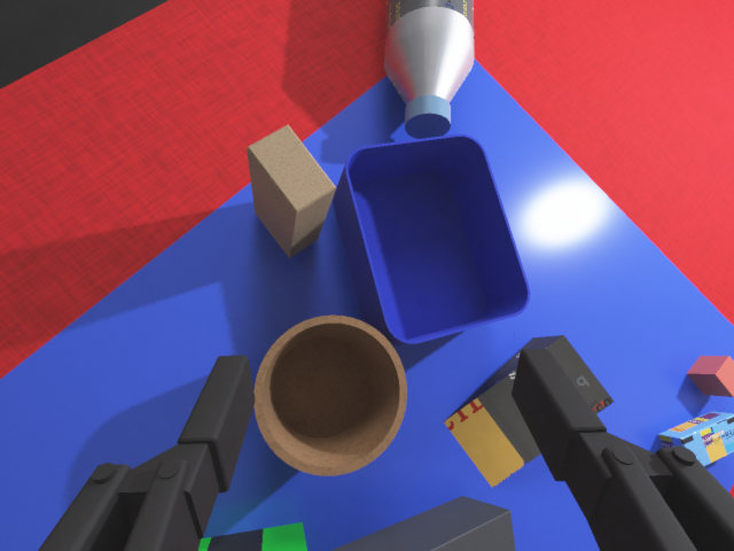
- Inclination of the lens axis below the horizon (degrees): 72°
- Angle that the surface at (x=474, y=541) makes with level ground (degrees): 24°
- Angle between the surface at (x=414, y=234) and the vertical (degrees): 90°
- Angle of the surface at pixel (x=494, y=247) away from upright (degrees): 0°
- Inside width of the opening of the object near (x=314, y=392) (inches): 2.6 in
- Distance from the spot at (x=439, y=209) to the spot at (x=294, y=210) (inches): 5.5 in
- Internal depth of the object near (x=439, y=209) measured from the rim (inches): 1.9 in
